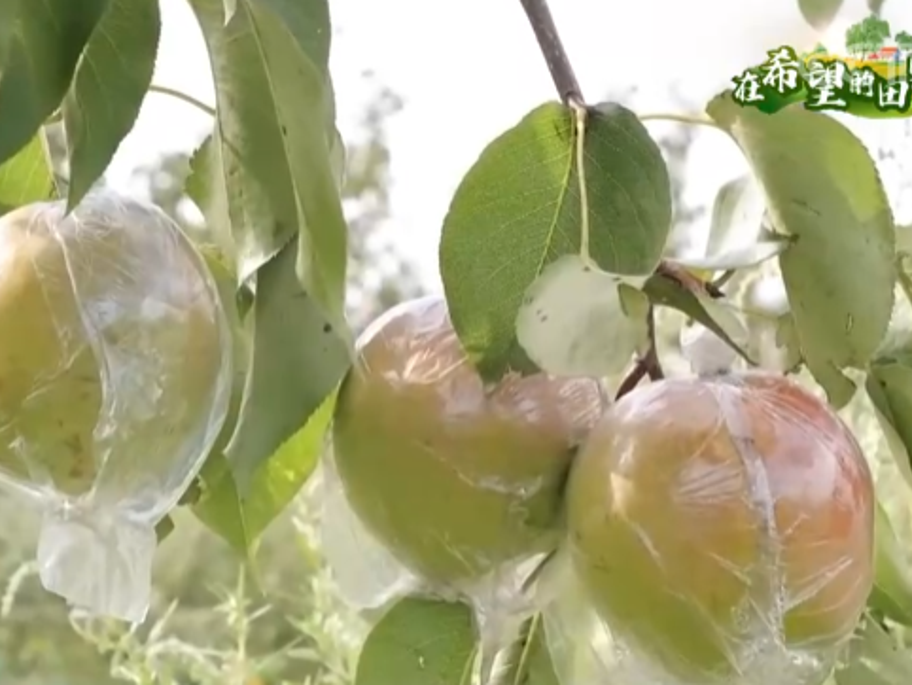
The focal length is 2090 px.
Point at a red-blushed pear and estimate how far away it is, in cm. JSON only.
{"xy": [453, 447], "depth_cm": 56.4}
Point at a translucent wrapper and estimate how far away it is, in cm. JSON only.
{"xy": [86, 381], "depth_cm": 56.1}
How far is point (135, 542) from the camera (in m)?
0.600
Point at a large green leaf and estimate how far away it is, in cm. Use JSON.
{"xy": [822, 231], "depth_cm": 56.1}
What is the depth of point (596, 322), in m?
0.535
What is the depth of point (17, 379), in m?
0.562
